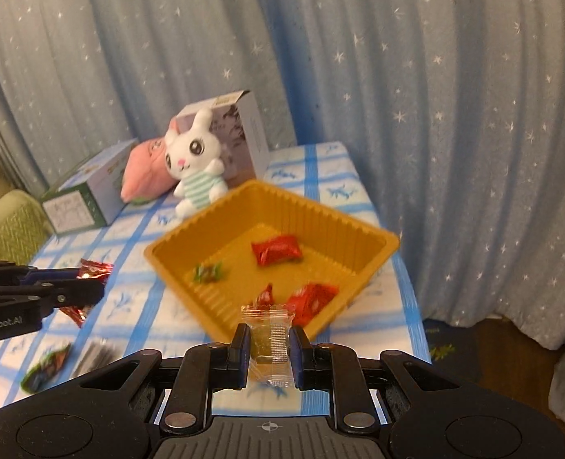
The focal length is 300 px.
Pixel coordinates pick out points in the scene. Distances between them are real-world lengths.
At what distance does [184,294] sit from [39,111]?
132.0cm

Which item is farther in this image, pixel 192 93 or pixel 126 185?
pixel 192 93

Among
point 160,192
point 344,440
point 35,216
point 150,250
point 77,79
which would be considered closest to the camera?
point 344,440

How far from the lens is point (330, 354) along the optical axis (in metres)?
0.088

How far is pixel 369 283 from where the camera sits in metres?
0.368

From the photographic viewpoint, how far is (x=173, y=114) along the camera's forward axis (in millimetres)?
836

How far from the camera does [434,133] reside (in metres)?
0.623

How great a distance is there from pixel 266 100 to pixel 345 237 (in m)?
0.489

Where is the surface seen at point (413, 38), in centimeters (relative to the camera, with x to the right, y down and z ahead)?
(28.7, -42.1, 52.8)

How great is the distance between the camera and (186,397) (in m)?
0.061

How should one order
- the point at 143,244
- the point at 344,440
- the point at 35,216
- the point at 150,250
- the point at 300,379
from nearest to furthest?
the point at 344,440 → the point at 300,379 → the point at 150,250 → the point at 143,244 → the point at 35,216

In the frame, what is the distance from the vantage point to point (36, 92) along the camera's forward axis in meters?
0.900

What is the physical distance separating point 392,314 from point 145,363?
1.000 feet

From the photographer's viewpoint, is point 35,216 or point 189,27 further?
point 35,216

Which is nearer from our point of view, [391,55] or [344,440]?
[344,440]

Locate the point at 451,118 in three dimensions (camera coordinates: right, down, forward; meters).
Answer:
(0.373, -0.255, 0.573)

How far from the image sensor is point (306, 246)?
1.436 feet

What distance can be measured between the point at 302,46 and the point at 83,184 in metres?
0.605

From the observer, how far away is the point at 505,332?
0.953 meters

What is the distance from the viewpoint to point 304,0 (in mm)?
563

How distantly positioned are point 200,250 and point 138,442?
0.421m

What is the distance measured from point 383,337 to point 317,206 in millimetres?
186

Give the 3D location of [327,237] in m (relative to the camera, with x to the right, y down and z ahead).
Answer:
(0.059, 0.010, 0.399)
